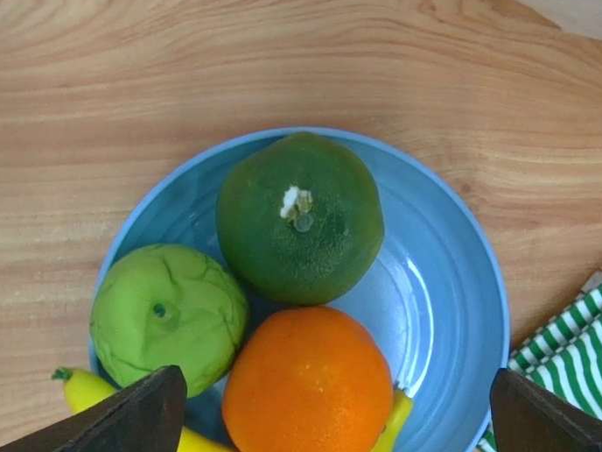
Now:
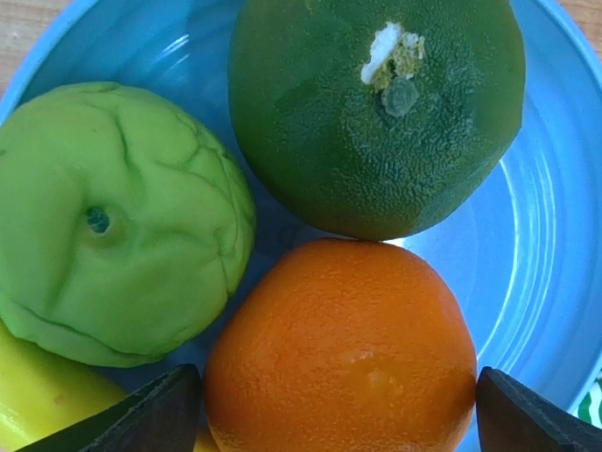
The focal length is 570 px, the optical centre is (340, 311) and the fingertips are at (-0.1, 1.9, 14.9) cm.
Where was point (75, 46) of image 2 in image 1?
[139, 228]
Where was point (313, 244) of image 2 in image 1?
[276, 312]
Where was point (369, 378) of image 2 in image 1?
[313, 378]
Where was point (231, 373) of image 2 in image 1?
[237, 393]
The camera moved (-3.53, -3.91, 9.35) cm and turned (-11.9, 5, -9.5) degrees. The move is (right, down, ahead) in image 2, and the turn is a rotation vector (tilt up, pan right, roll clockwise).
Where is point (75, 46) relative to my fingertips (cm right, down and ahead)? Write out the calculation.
Match in image 1: (139, 228)
Lens distortion: small
Without the rotation = (139, 228) rotated by (11.9, -5, 9.5) degrees = (95, 56)
Disparity in x = 95 - 75 = 20 px
Pixels from centre = 95 - 340 = -245 px
Depth = (focal length * move right - pixels from centre * move ahead) / disparity = (570 * (-3.53) - (-245) * 9.35) / 20 = (-2012.1 - (-2290.75)) / 20 = 278.65 / 20 = 13.9 cm
Right of the camera = (x - centre x) * depth / focal length = (75 - 340) * 13.9 / 570 = -6.5 cm
Down from the camera = (y - centre y) * depth / focal length = (46 - 311) * 13.9 / 570 = -6.5 cm
Offset = (right, down, depth) - fingertips = (-6.5, -6.5, 13.9) - (-0.1, 1.9, 14.9) = (-6.4, -8.4, -1.0) cm
Would the fingertips close on that exact spot? no
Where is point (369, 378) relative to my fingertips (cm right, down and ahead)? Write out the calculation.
Match in image 1: (313, 378)
Lens distortion: small
Without the rotation = (313, 378) rotated by (11.9, -5, 9.5) degrees = (262, 250)
Disparity in y = 250 - 378 = -128 px
Pixels from centre = 250 - 311 = -61 px
Depth = (focal length * move down - pixels from centre * move ahead) / disparity = (570 * (-3.91) - (-61) * 9.35) / (-128) = (-2228.7 - (-570.35)) / (-128) = -1658.35 / (-128) = 13.0 cm
Right of the camera = (x - centre x) * depth / focal length = (369 - 340) * 13.0 / 570 = 0.7 cm
Down from the camera = (y - centre y) * depth / focal length = (378 - 311) * 13.0 / 570 = 1.5 cm
Offset = (right, down, depth) - fingertips = (0.7, 1.5, 13.0) - (-0.1, 1.9, 14.9) = (0.8, -0.4, -1.9) cm
Would the fingertips close on that exact spot? maybe
